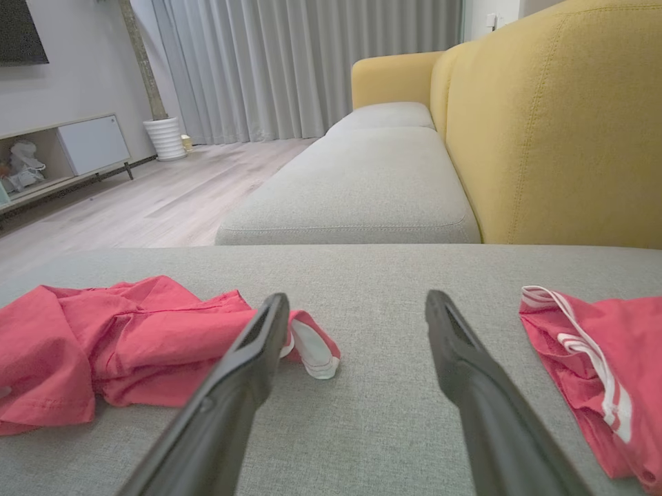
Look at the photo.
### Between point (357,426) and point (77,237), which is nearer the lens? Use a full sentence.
For point (77,237) versus point (357,426), closer to the camera is point (357,426).

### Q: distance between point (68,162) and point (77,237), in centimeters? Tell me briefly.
Straight-line distance, point (68,162) to point (77,237): 88 centimetres.

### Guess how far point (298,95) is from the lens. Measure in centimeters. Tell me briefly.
The camera sees point (298,95) at a depth of 373 centimetres.

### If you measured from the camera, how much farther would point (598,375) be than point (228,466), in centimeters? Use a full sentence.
Along the optical axis, point (598,375) lies beyond point (228,466) by 15 centimetres.

